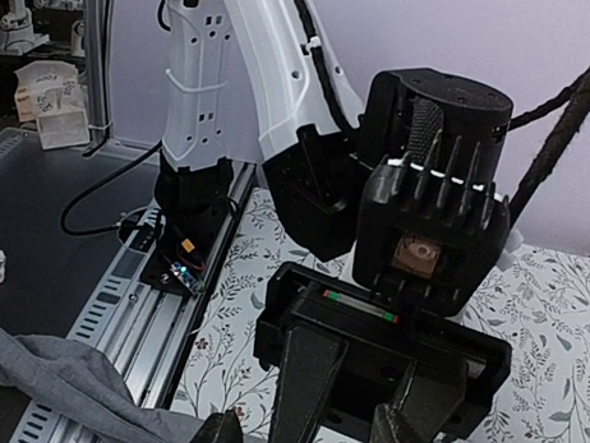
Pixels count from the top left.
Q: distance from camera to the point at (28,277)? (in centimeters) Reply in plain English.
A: From the viewpoint of this photo, the point at (28,277) is 48.7 cm away.
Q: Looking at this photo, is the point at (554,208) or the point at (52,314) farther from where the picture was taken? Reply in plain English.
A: Between the point at (554,208) and the point at (52,314), the more distant from the lens is the point at (554,208).
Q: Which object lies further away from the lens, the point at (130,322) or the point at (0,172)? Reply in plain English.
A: Between the point at (130,322) and the point at (0,172), the greater distance from the camera belongs to the point at (0,172).
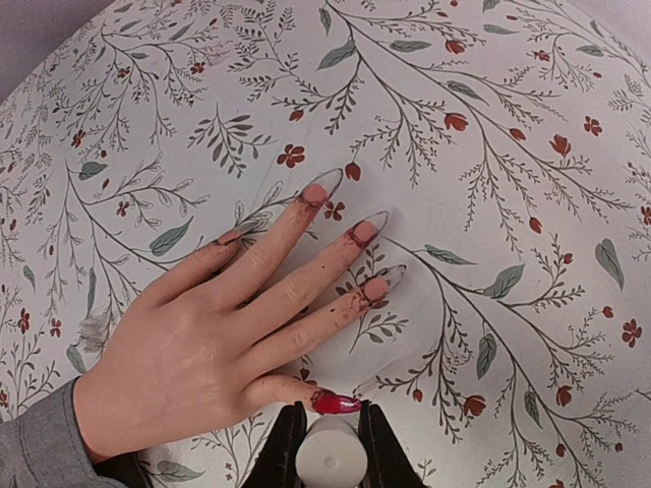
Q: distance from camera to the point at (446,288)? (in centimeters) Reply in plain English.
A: From the viewpoint of this photo, the point at (446,288) is 17.0 cm away.
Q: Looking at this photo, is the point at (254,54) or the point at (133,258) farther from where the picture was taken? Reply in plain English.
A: Between the point at (254,54) and the point at (133,258), the more distant from the lens is the point at (254,54).
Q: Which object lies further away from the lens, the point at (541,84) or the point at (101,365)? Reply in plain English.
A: Between the point at (541,84) and the point at (101,365), the greater distance from the camera belongs to the point at (541,84).
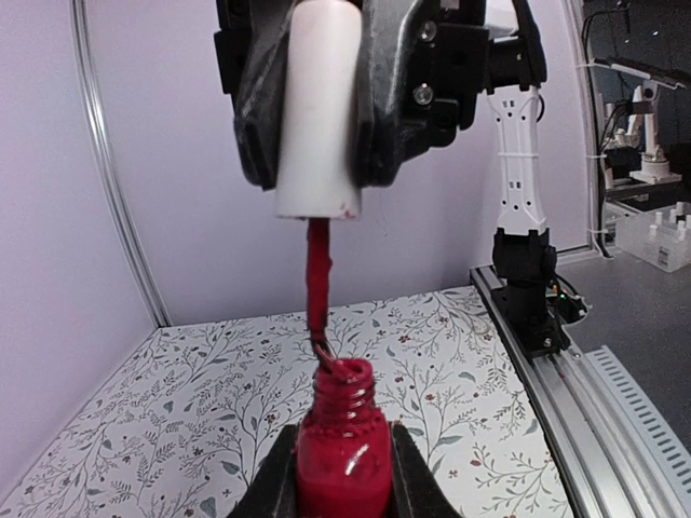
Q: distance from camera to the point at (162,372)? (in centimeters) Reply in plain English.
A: From the viewpoint of this photo, the point at (162,372) is 59.4 cm away.
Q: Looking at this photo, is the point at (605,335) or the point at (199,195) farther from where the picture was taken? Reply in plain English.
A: Between the point at (605,335) and the point at (199,195), the more distant from the lens is the point at (199,195).
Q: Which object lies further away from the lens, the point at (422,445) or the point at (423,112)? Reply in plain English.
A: Between the point at (422,445) and the point at (423,112), the greater distance from the camera belongs to the point at (422,445).
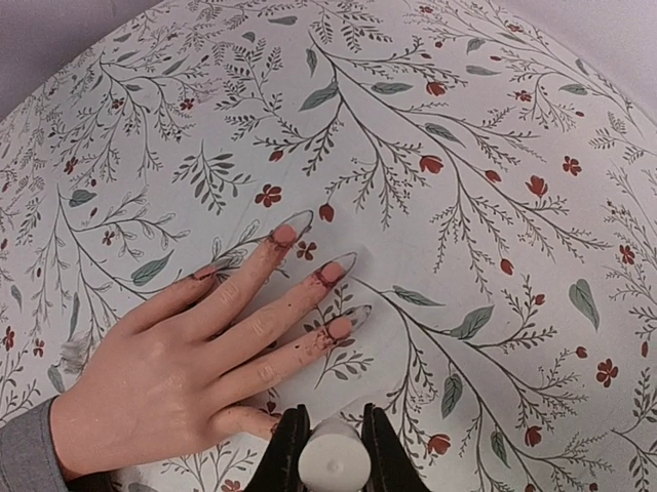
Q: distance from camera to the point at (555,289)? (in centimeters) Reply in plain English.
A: From the viewpoint of this photo, the point at (555,289) is 17.4 cm away.
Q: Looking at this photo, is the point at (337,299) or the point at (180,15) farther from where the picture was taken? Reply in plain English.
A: Between the point at (337,299) and the point at (180,15), the more distant from the lens is the point at (180,15).
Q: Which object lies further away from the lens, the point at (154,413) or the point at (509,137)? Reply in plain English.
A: Between the point at (154,413) and the point at (509,137), the greater distance from the camera belongs to the point at (509,137).
